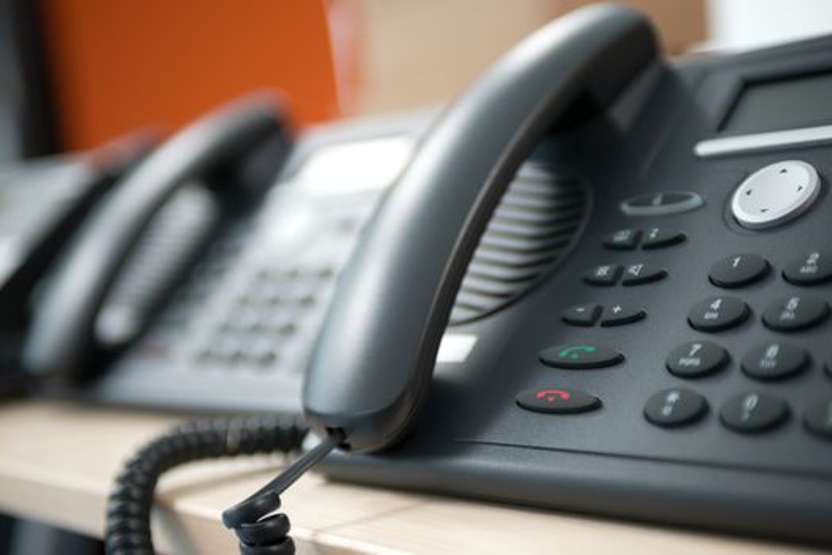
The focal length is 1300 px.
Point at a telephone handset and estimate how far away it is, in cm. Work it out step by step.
Pixel: (132, 219)
Endpoints: (27, 368), (262, 95)
Span in the image = √((262 - 27)² + (368 - 95)²) = 360 px
Actual span ≈ 18.3 cm
Distance = focal length × actual span / span in the image = 1300 × 18.3 / 360 = 66.1 cm
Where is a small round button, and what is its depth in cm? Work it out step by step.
Pixel: (775, 194)
Endpoints: (734, 214), (816, 173)
Span in the image = √((816 - 734)² + (214 - 173)²) = 92 px
Actual span ≈ 2.9 cm
Distance = focal length × actual span / span in the image = 1300 × 2.9 / 92 = 41.0 cm
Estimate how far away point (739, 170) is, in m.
0.424
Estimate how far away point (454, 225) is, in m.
0.424
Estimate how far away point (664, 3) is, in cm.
61.9
